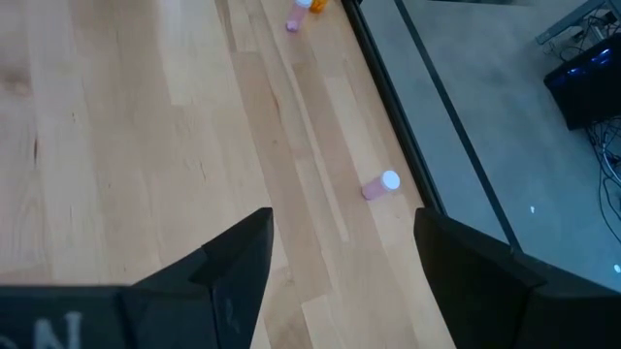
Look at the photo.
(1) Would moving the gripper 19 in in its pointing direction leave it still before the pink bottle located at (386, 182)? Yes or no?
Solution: no
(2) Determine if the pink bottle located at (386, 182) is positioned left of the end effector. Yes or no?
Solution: no
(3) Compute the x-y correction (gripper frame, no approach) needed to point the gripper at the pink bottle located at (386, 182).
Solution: right: 3.5 in; down: 4.0 in
